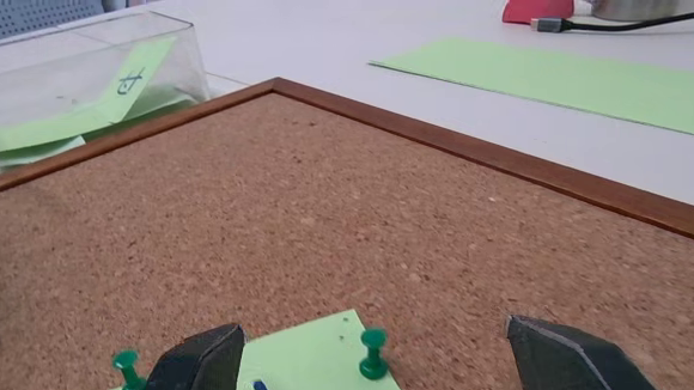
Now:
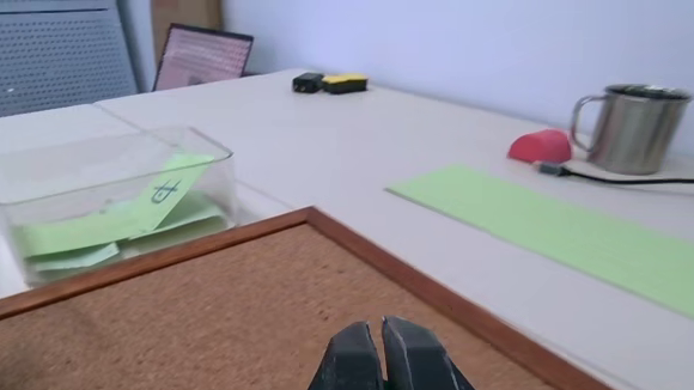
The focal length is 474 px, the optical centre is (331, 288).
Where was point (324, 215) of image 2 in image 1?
[291, 82]
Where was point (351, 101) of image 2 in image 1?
out of view
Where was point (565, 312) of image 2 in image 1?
[549, 136]
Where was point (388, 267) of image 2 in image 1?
[360, 114]
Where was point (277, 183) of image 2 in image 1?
[240, 71]
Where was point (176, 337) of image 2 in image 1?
[145, 196]
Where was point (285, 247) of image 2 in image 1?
[252, 113]
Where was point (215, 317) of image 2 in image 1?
[184, 175]
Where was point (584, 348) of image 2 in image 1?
[570, 161]
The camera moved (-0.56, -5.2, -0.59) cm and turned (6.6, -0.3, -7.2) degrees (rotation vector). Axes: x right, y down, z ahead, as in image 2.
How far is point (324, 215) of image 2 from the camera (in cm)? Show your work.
In image 1: (291, 82)
Lens distortion: small
Without the rotation = (291, 82) rotated by (-6.6, 0.3, 7.2) degrees = (317, 141)
Parallax in y = 141 - 215 = -74 px
Pixels from centre = 141 - 288 = -147 px
Depth = (focal length × move down - pixels from centre × move ahead) / parallax = (474 × (-5.2) - (-147) × (-0.59)) / (-74) = (-2464.8 - 86.73) / (-74) = -2551.53 / (-74) = 34.5 cm
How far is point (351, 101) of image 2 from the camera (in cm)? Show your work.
In image 1: out of view, so can't triangulate
Estimated depth ≈ 70.4 cm
